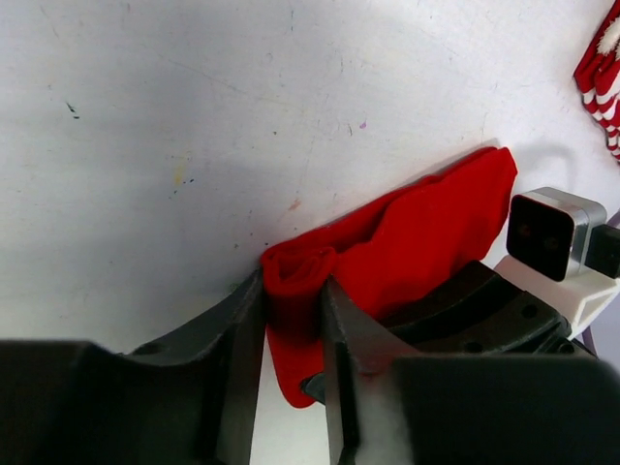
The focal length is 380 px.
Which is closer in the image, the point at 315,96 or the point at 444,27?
the point at 315,96

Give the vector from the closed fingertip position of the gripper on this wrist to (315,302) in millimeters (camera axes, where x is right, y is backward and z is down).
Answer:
(8, 14, 6)

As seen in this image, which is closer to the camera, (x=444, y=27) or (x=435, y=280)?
(x=444, y=27)

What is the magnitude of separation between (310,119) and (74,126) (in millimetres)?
73

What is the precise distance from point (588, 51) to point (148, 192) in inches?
10.61

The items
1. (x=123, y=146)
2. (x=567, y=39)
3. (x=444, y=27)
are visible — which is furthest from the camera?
(x=567, y=39)

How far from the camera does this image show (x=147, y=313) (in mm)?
129

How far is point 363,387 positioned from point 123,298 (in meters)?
0.100

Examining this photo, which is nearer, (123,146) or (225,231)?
(123,146)

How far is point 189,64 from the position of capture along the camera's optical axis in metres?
0.103

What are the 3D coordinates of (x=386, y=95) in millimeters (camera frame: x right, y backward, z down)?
(31, -150, -55)

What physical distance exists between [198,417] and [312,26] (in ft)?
0.371

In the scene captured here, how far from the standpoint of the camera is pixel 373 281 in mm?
179

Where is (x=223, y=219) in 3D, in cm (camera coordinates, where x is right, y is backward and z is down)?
(-2.9, -13.1, -0.5)

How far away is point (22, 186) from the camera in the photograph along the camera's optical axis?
0.302 feet

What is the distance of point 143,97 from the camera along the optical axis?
0.099 meters

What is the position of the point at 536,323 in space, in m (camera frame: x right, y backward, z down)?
(0.105, -0.173, 0.041)

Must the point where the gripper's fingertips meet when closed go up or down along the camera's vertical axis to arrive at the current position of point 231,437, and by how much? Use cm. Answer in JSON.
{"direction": "down", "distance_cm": 2.8}

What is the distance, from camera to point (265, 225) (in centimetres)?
14.3

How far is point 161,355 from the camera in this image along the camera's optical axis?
0.068m

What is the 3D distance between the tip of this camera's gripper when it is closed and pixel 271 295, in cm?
1.8

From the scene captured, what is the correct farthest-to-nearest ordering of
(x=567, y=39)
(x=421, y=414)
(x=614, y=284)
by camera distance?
(x=567, y=39), (x=614, y=284), (x=421, y=414)

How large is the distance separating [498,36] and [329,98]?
101 mm

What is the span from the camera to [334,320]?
96mm

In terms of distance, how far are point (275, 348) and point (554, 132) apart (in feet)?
0.785

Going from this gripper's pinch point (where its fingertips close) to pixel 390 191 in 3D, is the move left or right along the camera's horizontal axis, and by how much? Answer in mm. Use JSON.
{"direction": "right", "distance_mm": 45}

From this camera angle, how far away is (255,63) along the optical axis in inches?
4.45
